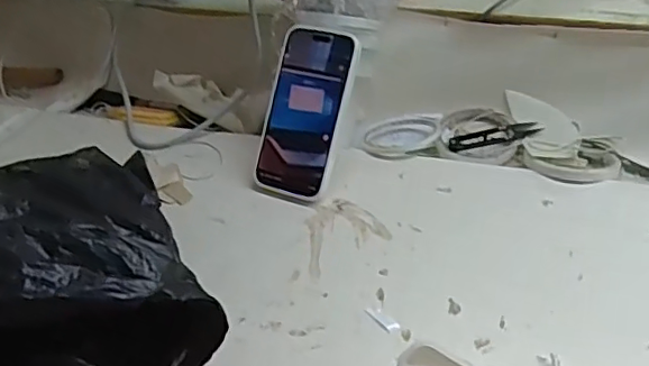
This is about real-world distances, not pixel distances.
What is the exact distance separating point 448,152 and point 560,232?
167 mm

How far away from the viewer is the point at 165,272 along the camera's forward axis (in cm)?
42.4

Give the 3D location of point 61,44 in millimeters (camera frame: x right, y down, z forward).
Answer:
(-395, -208, 958)

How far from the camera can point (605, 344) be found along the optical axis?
0.481 m

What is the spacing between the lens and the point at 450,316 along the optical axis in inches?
20.22

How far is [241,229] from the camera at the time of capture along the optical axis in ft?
2.036

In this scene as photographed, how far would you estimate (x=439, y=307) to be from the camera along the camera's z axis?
0.520 m

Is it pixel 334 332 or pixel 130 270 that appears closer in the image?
pixel 130 270

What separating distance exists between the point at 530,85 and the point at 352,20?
22.2 centimetres

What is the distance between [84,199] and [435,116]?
422 mm

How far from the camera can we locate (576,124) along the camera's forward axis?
692 mm

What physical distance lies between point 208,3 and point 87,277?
0.554m

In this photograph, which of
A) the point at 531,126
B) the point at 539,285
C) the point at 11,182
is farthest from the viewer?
the point at 531,126

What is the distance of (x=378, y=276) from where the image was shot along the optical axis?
1.810 feet

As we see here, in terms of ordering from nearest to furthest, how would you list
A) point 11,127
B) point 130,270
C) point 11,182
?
point 130,270, point 11,182, point 11,127

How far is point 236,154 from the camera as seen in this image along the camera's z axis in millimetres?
706

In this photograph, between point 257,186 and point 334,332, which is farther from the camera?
point 257,186

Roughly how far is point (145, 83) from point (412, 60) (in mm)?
359

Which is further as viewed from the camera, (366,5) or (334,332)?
(366,5)

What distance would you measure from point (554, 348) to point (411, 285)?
122 millimetres

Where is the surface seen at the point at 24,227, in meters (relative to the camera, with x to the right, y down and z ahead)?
(-0.186, 0.027, 0.395)

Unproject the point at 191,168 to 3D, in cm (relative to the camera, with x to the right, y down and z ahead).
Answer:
(-14.6, -1.5, 69.9)

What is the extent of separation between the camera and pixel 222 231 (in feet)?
2.035
